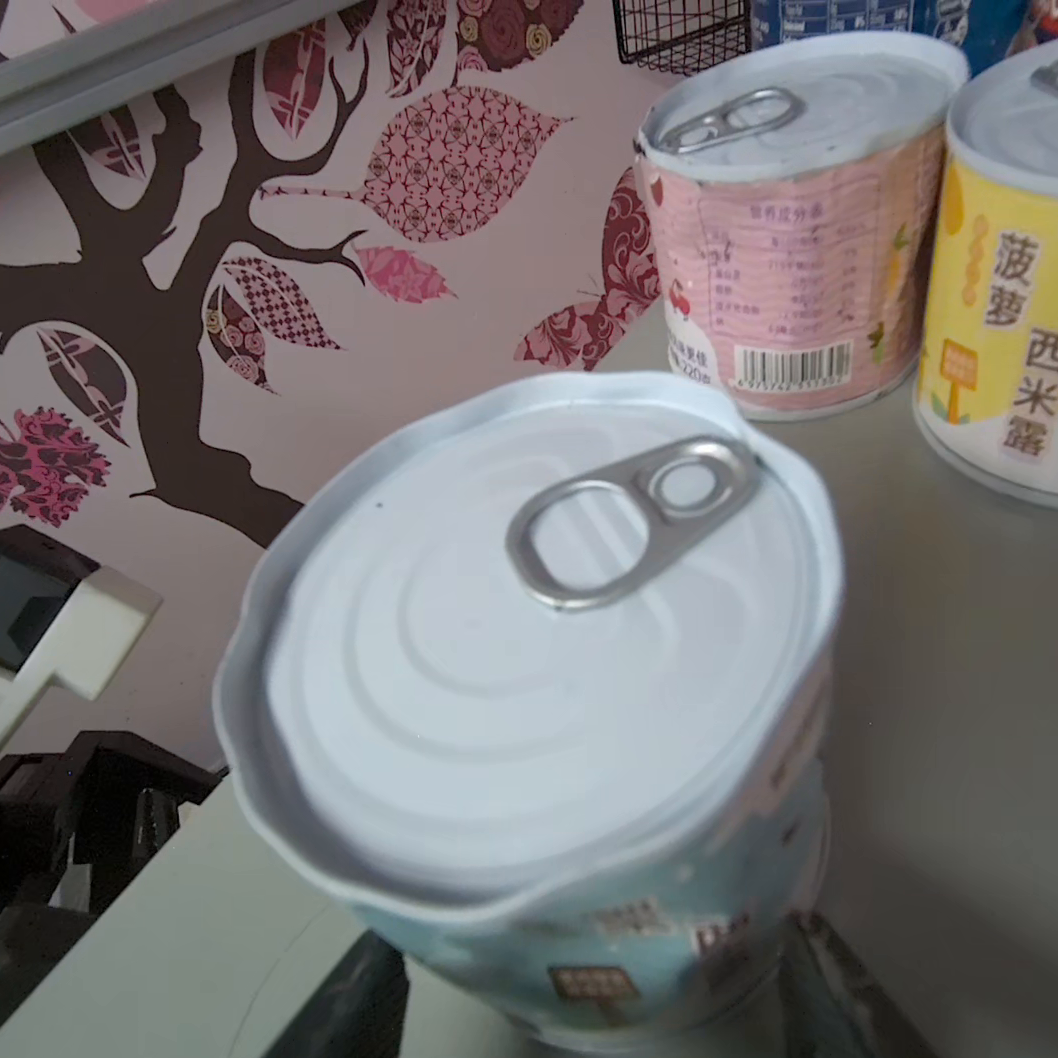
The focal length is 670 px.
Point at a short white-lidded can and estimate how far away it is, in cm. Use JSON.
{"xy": [527, 668], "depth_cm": 7.8}
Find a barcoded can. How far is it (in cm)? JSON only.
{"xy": [793, 147], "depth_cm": 14.8}
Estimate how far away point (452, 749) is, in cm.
7.3
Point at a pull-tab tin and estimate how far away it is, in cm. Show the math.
Position in the image: (680, 522)
Endpoints: (517, 570), (759, 470)
Apparent span = √((759 − 517)² + (570 − 470)²) = 262 px
Real span ≈ 3.5 cm
Distance from the camera = focal length × real span / apparent span = 670 × 3.5 / 262 = 9.0 cm
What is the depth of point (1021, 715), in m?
0.117
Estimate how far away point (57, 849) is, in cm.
22.1
